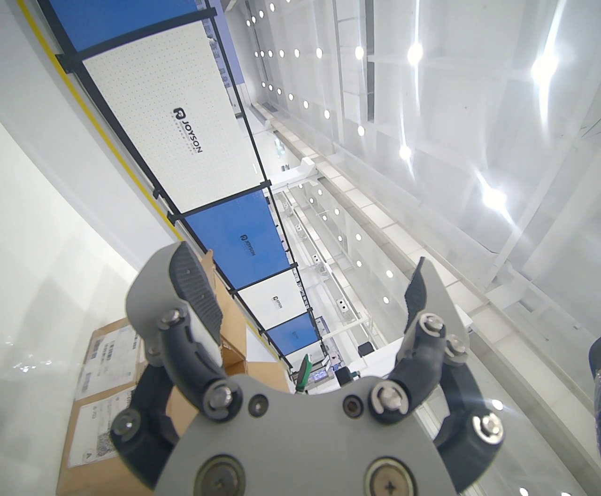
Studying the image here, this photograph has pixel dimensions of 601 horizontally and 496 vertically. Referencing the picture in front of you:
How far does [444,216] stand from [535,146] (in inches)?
139.50

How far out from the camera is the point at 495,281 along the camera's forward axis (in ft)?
24.14

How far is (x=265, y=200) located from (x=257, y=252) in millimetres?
815

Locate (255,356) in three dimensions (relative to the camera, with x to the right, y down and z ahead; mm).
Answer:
(-820, 1718, 3490)

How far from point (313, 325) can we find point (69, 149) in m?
4.62

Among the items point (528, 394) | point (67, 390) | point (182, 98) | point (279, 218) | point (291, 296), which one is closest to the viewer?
point (67, 390)

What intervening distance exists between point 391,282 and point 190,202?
925.1 centimetres

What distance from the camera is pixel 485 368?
7.15 metres

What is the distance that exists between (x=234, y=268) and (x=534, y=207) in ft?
24.17

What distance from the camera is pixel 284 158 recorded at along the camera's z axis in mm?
13201

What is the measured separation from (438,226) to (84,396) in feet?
32.01

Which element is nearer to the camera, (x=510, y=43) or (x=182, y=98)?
(x=182, y=98)

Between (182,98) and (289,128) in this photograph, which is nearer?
(182,98)

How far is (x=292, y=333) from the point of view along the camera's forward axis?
4.82 meters

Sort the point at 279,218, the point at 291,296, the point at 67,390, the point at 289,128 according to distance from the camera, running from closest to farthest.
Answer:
the point at 67,390 < the point at 279,218 < the point at 291,296 < the point at 289,128

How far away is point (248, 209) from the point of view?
270.2 cm

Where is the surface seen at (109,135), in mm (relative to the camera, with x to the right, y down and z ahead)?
(-1678, -954, 1795)

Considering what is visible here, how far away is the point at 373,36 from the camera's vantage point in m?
7.65

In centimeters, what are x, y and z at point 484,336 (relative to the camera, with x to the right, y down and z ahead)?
(547.5, 274.4, 668.0)

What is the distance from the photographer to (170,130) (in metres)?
1.95

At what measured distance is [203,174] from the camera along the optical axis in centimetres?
227.2

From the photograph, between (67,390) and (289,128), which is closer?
(67,390)

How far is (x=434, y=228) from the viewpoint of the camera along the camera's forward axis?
8606 millimetres
